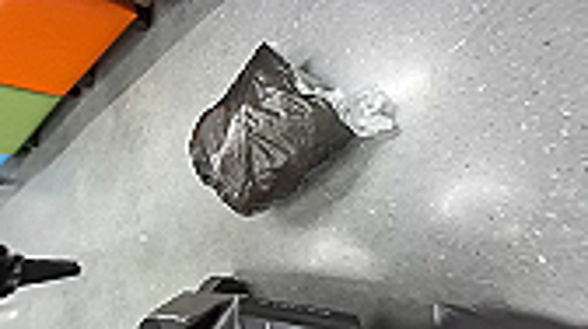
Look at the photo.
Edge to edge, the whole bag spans 10.9 inches.
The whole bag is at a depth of 23.3 inches.
